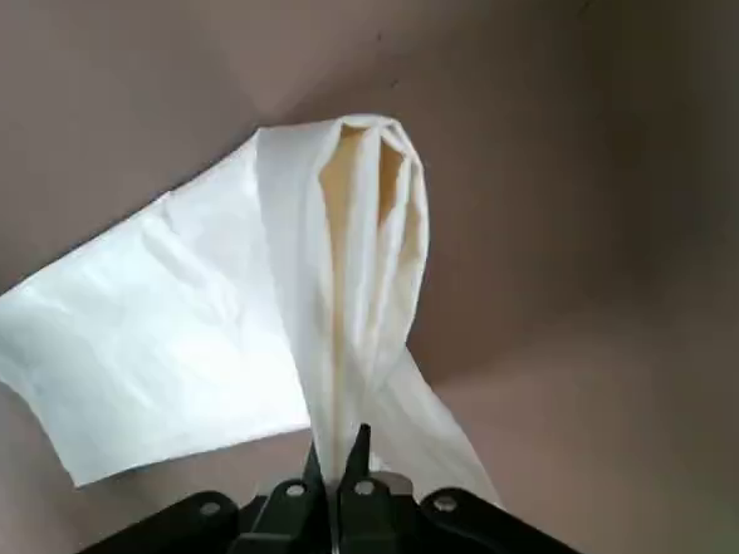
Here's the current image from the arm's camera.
- Which of the two, point x=304, y=16 or point x=130, y=510, is further from the camera?
1: point x=304, y=16
2: point x=130, y=510
- 2
- Measure point x=725, y=398 to point x=461, y=118, straight line.
1: 48.9 centimetres
2: 88.0 centimetres
3: 15.1 centimetres
4: 27.1 centimetres
- 4
- How far from the camera would you say point x=42, y=35 is?
1: 36.9 centimetres
2: 26.2 centimetres
- 1
- Point x=416, y=48 and point x=130, y=510: distance?
1: 62.0 centimetres
2: 94.0 centimetres
- 1
- From point x=42, y=35, how far is point x=304, y=16?
1: 2.5 centimetres
2: 5.1 centimetres
3: 10.5 centimetres
4: 21.6 centimetres
- 4
- Camera-to-point x=461, y=118 range?
1: 67.5 centimetres
2: 145.9 centimetres
3: 14.4 centimetres
4: 31.2 centimetres
- 4
- Point x=287, y=6 is less than 19 centimetres from camera, true?
1: Yes
2: No
- 2
